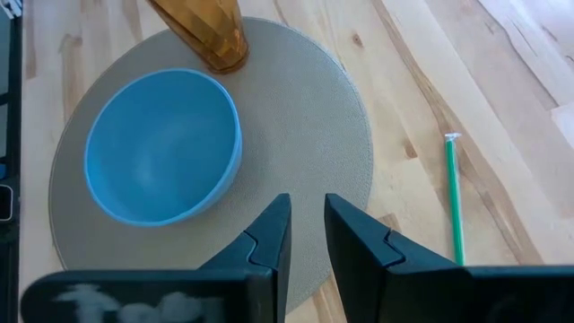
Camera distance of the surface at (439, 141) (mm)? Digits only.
293

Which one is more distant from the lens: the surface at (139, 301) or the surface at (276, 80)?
surface at (276, 80)

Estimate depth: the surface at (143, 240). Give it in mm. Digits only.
309

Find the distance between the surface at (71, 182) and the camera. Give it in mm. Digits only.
345

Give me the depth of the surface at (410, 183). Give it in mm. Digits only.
285

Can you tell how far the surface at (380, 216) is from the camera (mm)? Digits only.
280

